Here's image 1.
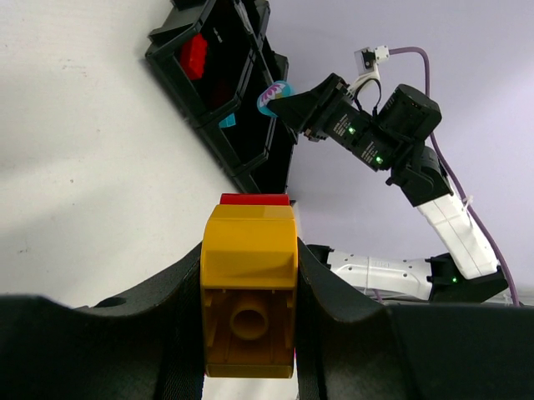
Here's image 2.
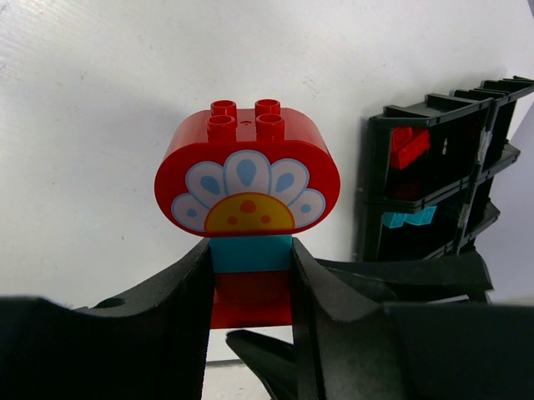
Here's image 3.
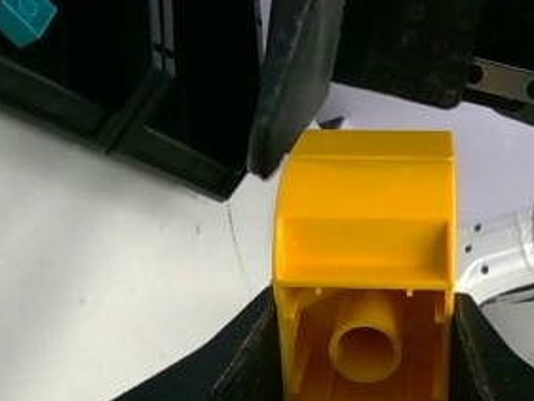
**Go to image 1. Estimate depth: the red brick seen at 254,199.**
142 millimeters

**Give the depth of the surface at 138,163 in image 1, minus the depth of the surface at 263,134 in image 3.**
242 millimeters

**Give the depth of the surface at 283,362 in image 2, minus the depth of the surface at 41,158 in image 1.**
-139 millimeters

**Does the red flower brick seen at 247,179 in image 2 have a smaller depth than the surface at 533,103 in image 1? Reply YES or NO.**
YES

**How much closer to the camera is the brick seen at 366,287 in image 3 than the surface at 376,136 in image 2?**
283 millimeters

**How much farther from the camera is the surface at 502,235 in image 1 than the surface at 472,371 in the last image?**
702 millimeters

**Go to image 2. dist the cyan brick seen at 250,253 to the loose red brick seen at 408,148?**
408 millimeters

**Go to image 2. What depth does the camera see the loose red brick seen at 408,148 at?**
466 millimeters

